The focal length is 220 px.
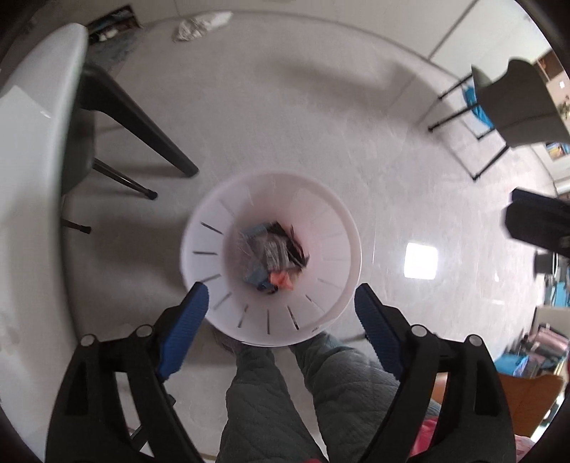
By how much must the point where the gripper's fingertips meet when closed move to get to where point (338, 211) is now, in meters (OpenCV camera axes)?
(0.082, -0.064, 0.175)

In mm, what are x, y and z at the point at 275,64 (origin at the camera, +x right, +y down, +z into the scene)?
(-29, -882, 910)

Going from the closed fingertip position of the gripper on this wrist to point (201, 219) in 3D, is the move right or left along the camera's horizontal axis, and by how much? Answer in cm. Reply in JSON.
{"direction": "left", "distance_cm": 11.7}

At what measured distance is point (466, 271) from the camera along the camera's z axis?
0.872m

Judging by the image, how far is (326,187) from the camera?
29.4cm

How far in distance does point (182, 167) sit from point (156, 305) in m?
0.555

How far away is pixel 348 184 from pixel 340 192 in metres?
0.055

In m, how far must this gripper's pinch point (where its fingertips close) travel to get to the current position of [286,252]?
0.342

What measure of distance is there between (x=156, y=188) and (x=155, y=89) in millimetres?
609

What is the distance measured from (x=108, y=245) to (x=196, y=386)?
0.741m

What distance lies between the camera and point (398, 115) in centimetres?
93.0

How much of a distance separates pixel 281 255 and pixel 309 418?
0.900m

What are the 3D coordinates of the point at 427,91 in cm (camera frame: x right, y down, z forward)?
(97.1, -93.2, 98.9)

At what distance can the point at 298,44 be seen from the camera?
0.942 meters

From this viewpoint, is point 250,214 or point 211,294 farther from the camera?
point 250,214

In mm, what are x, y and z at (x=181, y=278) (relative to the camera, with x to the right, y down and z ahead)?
(-388, 181, 779)

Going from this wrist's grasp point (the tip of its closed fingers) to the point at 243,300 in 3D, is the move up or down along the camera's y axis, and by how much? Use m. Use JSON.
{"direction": "down", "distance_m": 0.097}

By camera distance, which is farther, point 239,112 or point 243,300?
point 239,112

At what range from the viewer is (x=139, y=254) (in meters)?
0.775

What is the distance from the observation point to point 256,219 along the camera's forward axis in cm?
47.1

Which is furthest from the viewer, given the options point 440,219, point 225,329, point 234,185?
point 440,219

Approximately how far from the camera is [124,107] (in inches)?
12.32

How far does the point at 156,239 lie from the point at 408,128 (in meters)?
1.316

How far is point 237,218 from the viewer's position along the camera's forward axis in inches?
16.57

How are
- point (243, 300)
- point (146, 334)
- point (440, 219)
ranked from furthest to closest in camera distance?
point (440, 219) → point (243, 300) → point (146, 334)

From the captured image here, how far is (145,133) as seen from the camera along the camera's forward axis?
1.424ft

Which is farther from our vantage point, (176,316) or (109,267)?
(109,267)
